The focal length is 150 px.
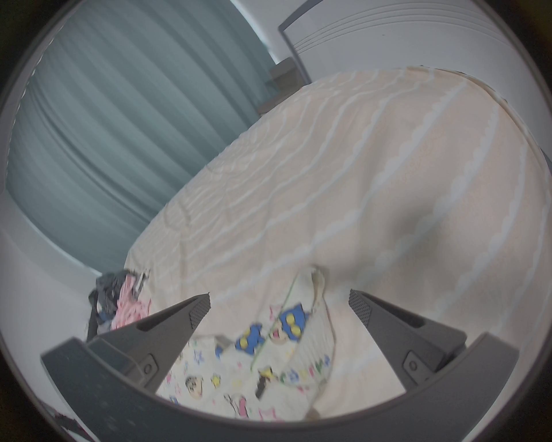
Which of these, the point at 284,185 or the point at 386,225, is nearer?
the point at 386,225

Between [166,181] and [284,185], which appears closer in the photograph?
[284,185]

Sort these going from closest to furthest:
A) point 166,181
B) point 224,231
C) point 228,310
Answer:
point 228,310
point 224,231
point 166,181

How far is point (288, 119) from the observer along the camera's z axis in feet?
1.291

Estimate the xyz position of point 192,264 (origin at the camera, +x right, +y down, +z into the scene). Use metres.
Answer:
(-0.207, 0.108, 0.333)

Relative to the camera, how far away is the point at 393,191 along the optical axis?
0.478 feet

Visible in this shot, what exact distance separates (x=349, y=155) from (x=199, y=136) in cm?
115.0

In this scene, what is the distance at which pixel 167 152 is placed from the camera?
36.41 inches

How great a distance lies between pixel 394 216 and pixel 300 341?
0.166 metres

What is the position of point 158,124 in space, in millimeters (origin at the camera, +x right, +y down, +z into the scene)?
(-841, -693, 774)

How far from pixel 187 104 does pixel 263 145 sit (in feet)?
2.825

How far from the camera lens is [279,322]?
0.154 meters

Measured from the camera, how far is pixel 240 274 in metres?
0.243

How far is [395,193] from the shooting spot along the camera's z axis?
0.470 ft

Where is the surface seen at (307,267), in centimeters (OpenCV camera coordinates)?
(4.1, 6.0, 18.6)

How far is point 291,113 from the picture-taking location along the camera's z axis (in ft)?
1.250

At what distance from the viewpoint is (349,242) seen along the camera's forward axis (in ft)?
0.562

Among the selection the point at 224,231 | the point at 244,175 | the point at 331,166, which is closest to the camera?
the point at 331,166

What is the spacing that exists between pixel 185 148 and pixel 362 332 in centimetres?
133.5

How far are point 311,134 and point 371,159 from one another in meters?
0.183

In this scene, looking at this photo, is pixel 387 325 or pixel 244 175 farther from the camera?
pixel 244 175

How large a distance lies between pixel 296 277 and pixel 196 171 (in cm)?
124.9

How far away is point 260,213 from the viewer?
0.302 m
